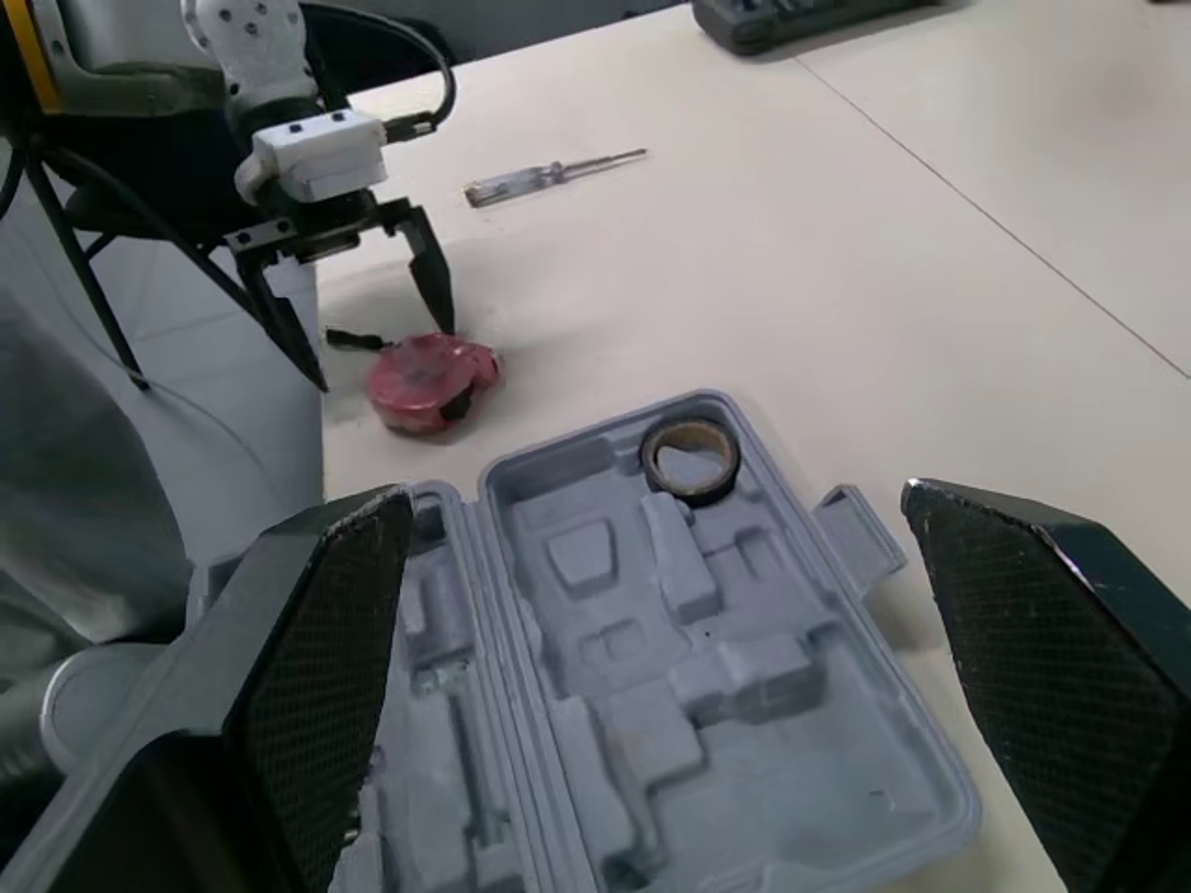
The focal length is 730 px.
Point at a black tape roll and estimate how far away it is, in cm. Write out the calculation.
Position in the image: (683, 436)
Edges: (642, 463), (739, 463)
Apparent size = 739 − 642 = 97 px
Actual size ≈ 4.2 cm
Depth = focal length × actual size ÷ apparent size = 730 × 4.2 ÷ 97 = 31.6 cm
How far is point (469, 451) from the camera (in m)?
0.36
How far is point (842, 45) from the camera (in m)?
0.58
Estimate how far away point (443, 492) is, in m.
0.32
